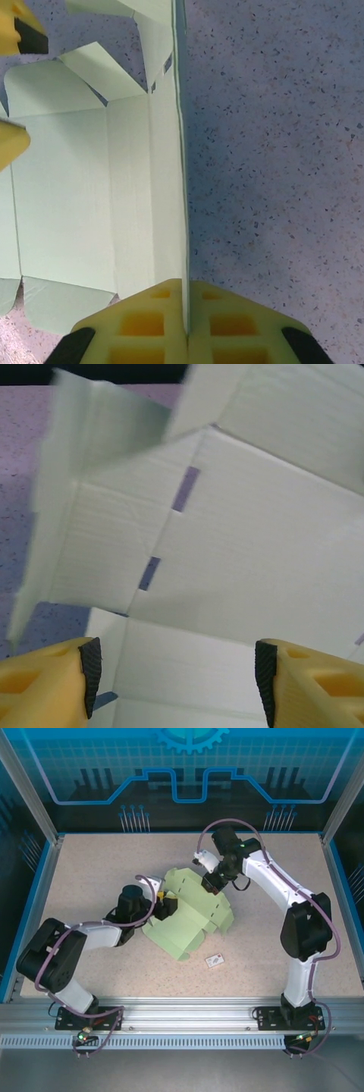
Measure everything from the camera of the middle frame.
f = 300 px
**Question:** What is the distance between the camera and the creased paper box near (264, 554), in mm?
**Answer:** It's about 148 millimetres away.

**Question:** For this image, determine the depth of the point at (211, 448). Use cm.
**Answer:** The depth is 11.7 centimetres.

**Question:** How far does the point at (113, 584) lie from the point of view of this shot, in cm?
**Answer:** I'd say 14.5 centimetres.

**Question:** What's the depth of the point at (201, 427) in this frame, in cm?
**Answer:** It's about 11.2 centimetres away.

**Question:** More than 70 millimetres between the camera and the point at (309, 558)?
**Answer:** Yes.

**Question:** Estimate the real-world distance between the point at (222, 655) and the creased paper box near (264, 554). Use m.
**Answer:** 0.064 metres

